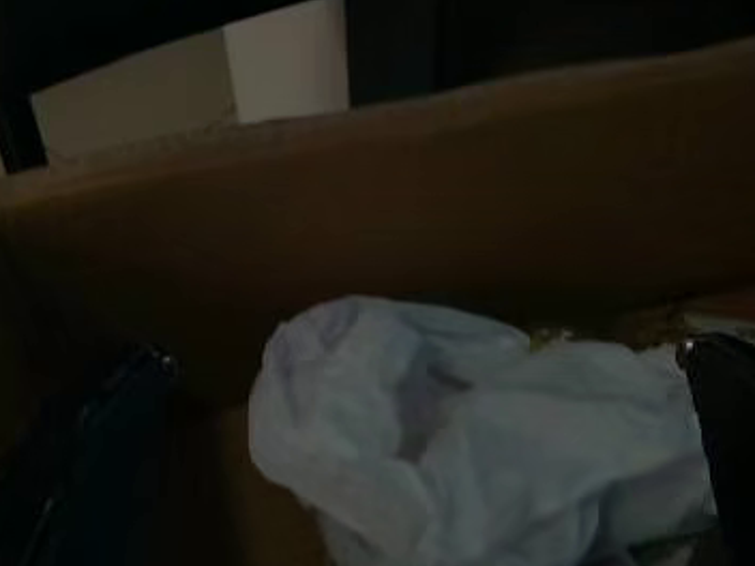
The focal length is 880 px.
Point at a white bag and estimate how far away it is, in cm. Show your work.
Pixel: (466, 459)
Edge pixels: (263, 360), (587, 551)
Size in pixels = sqrt((587 - 263)**2 + (551 - 360)**2) = 376 px
Physical size ~ 14.7 cm
Distance = focal length * physical size / size in pixels = 880 * 14.7 / 376 = 34.4 cm
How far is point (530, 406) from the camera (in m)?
0.343
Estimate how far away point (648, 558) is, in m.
0.361
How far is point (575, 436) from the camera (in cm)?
33.0
